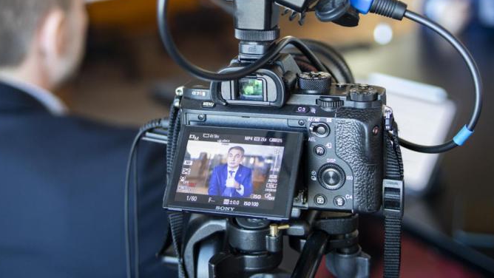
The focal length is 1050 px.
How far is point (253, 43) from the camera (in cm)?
62.1
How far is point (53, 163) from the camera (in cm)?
88.1
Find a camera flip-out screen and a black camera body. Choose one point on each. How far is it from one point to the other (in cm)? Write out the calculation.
Camera flip-out screen: pixel (235, 171), depth ≈ 61.2 cm
Black camera body: pixel (302, 138), depth ≈ 61.1 cm
Gap in the image plane ≈ 4.3 cm
Depth gap = 61.2 − 61.1 = 0.1 cm
Distance = √(gap in the image plane² + depth gap²) = √(4.3² + 0.1²) = 4.3 cm
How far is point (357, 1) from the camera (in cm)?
60.1
